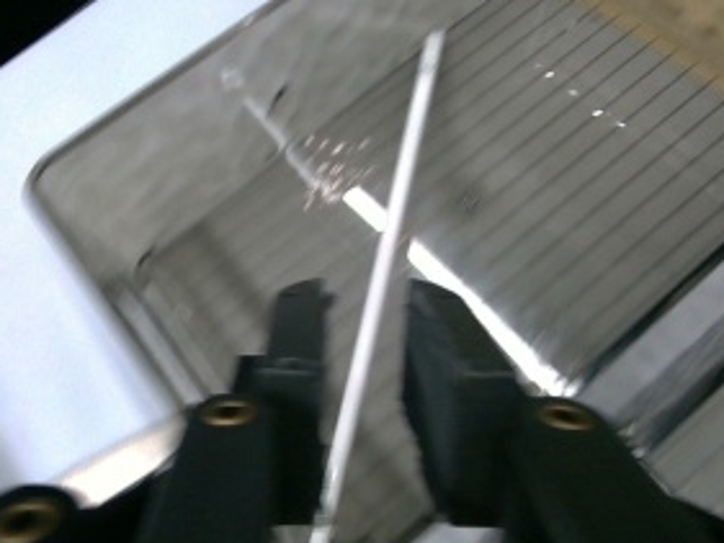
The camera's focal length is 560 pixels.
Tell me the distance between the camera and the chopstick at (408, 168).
about 24.8 centimeters

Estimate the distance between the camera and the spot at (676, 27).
about 25.9 centimeters

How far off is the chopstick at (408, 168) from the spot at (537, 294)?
about 7.6 centimeters

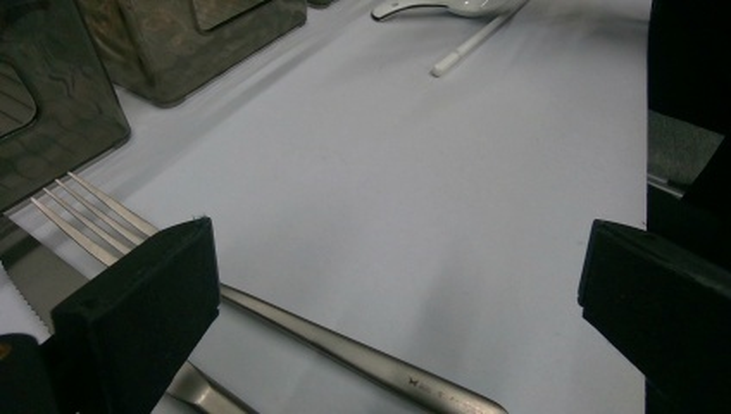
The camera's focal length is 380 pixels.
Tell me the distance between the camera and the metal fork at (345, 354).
about 14.2 centimeters

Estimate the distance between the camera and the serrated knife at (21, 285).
about 14.3 centimeters

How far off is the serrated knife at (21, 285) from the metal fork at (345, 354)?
about 12.7 centimeters

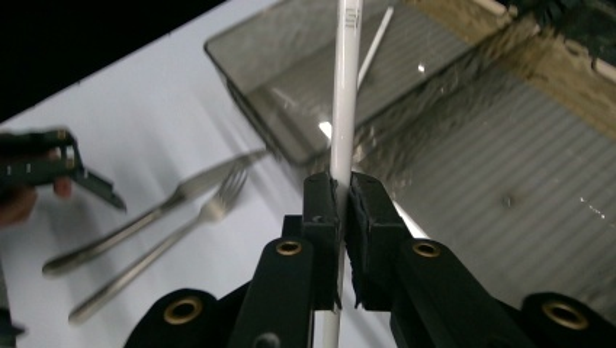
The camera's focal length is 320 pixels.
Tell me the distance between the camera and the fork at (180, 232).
about 28.4 centimeters

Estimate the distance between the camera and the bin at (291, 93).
about 33.6 centimeters

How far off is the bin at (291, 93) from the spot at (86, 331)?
about 28.2 centimeters

